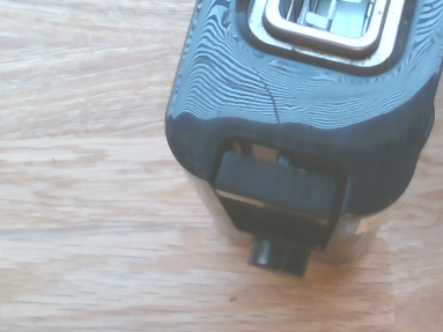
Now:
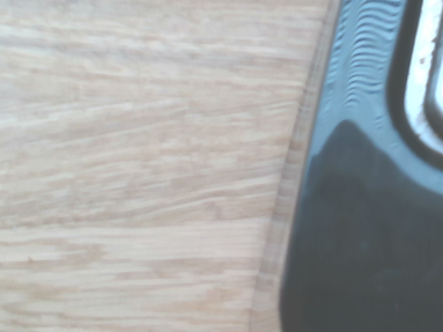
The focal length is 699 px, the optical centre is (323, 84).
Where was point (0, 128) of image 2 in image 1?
[30, 66]
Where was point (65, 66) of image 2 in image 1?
[77, 20]
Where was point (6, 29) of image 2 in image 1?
out of view
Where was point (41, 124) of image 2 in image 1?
[60, 63]
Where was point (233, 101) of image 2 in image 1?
hidden
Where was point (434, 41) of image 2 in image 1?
out of view
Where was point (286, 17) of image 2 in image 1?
out of view
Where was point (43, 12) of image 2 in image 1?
out of view
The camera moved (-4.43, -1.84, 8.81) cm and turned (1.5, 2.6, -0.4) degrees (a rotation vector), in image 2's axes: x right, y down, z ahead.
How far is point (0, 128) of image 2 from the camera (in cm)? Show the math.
In image 1: (30, 66)
Lens distortion: small
With the camera's turn undone = (30, 66) rotated by (-1.5, -2.6, 0.4) degrees = (-8, 82)
Shift in y = 82 − 128 = -46 px
Pixels from centre = 82 − 84 = -2 px
Depth = (focal length × move down − pixels from centre × move ahead) ÷ shift = (699 × (-1.84) − (-2) × 8.81) ÷ (-46) = (-1286.16 − (-17.62)) ÷ (-46) = -1268.54 ÷ (-46) = 27.6 cm
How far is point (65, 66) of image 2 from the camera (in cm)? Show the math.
In image 1: (77, 20)
Lens distortion: small
With the camera's turn undone = (77, 20) rotated by (-1.5, -2.6, 0.4) degrees = (42, 36)
Shift in y = 36 − 66 = -30 px
Pixels from centre = 36 − 84 = -48 px
Depth = (focal length × move down − pixels from centre × move ahead) ÷ shift = (699 × (-1.84) − (-48) × 8.81) ÷ (-30) = (-1286.16 − (-422.88)) ÷ (-30) = -863.28 ÷ (-30) = 28.8 cm
